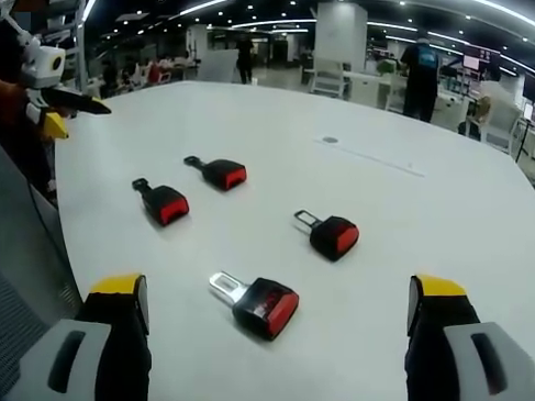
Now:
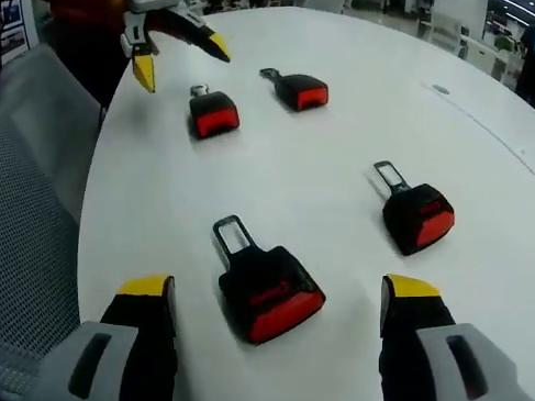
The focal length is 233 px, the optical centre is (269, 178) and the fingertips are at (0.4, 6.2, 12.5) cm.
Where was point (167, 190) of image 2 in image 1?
[156, 268]
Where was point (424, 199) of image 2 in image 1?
[334, 225]
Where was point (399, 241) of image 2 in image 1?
[327, 254]
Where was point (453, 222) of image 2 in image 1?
[358, 234]
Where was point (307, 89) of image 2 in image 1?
[230, 172]
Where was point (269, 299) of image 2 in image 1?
[269, 305]
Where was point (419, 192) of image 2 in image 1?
[329, 223]
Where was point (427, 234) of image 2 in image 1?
[343, 245]
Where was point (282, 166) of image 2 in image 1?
[231, 232]
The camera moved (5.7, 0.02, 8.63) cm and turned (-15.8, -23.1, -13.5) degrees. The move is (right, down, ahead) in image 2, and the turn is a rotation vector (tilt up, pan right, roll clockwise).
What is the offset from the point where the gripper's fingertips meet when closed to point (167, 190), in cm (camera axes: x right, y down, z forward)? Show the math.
Same point in image 1: (156, 268)
Lens distortion: too large to triangulate
Depth by eye: about 20.7 cm
Right of the camera: about -9.8 cm
Down from the camera: about 1.2 cm
Offset = (right, down, depth) - fingertips = (-9.8, 1.2, 20.7) - (0.4, 6.2, 12.5) = (-10.2, -5.0, 8.2) cm
Is that point where the fingertips would close? no
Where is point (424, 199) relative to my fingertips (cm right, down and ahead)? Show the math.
Same point in image 1: (334, 225)
Lens distortion: too large to triangulate
Depth by eye: about 15.3 cm
Right of the camera: about 12.2 cm
Down from the camera: about 1.6 cm
Offset = (right, down, depth) - fingertips = (12.2, 1.6, 15.3) - (0.4, 6.2, 12.5) = (11.8, -4.6, 2.8) cm
Is that point where the fingertips would close? no
